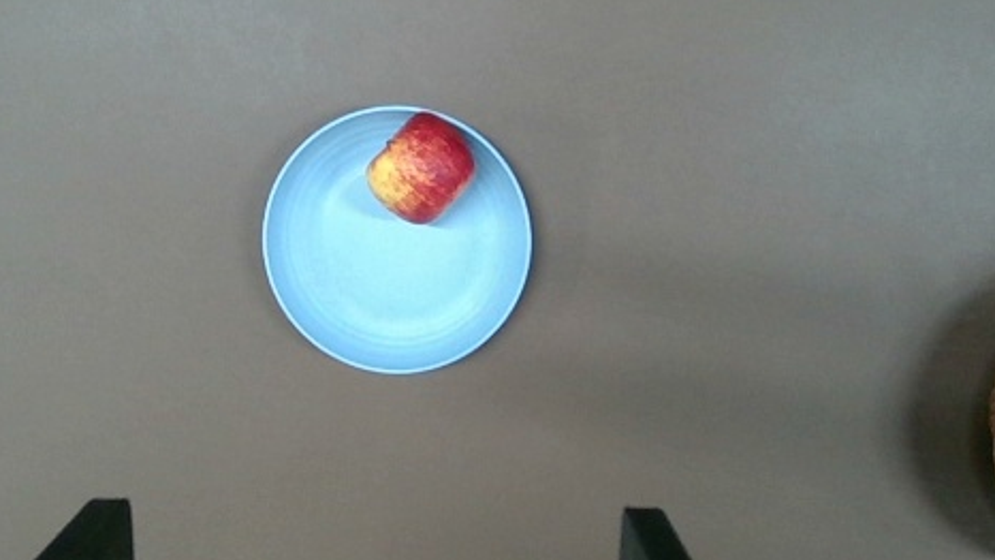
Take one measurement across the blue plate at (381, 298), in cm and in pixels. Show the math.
True size ~ 20.0 cm
Edge pixels: (263, 239), (532, 239)
Size in the image = 532 - 263 = 269 px
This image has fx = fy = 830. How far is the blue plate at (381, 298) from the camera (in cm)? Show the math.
Depth = focal length * true size / size in the image = 830 * 20.0 / 269 = 61.7 cm
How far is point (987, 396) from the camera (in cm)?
63.1
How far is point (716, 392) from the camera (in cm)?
64.1
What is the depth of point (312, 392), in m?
0.657
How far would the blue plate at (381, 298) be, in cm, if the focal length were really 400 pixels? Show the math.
Depth = focal length * true size / size in the image = 400 * 20.0 / 269 = 29.7 cm
